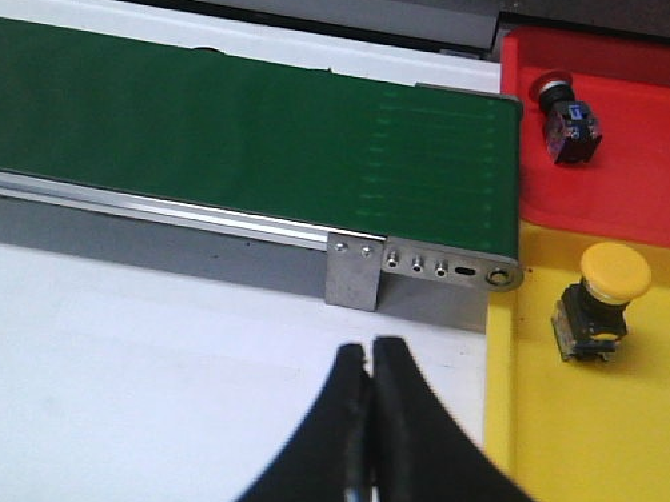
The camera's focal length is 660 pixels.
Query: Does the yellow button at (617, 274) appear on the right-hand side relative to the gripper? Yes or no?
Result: yes
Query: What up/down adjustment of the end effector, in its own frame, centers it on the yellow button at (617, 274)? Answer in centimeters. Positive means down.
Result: 8.5
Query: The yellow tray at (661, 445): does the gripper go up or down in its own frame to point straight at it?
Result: down
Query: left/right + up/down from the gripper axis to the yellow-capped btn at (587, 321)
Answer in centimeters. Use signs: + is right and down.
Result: [12.3, 12.0]
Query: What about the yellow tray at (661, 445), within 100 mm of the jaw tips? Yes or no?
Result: no
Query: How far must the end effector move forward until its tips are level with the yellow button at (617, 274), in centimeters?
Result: 22.5
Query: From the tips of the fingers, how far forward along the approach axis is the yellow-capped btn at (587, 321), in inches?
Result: 9.3
